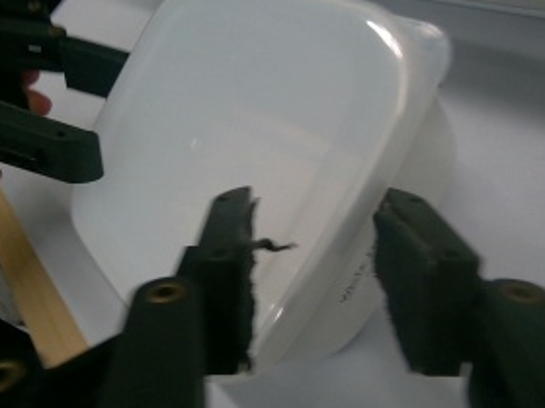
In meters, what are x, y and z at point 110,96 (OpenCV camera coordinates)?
(-0.069, -0.046, 0.181)

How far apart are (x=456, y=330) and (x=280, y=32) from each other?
4.04 inches

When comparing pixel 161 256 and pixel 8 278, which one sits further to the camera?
pixel 8 278

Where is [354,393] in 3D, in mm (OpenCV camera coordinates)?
(29, 68, 151)

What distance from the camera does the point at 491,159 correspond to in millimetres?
159

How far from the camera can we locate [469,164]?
0.162 m

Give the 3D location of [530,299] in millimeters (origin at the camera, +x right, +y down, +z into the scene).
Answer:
(41, 15, 66)

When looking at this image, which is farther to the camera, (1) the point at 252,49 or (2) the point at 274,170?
(1) the point at 252,49

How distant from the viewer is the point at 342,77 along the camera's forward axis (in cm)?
10.9

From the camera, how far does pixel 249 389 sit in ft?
0.563

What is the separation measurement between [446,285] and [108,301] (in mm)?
202

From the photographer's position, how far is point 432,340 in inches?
2.83

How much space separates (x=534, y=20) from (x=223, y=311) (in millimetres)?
179

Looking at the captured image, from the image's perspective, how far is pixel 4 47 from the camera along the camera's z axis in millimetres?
180

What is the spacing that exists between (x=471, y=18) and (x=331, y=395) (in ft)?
0.559

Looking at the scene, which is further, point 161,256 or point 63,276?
point 63,276

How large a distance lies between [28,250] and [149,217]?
227mm

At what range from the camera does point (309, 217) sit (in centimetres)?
10.2

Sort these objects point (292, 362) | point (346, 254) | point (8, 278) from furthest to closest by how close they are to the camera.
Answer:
point (8, 278) → point (292, 362) → point (346, 254)

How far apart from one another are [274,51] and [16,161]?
0.099m

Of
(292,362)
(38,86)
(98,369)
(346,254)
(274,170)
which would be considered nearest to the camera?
(98,369)

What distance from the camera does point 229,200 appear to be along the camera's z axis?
0.321 ft

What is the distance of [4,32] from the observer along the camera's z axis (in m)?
0.176
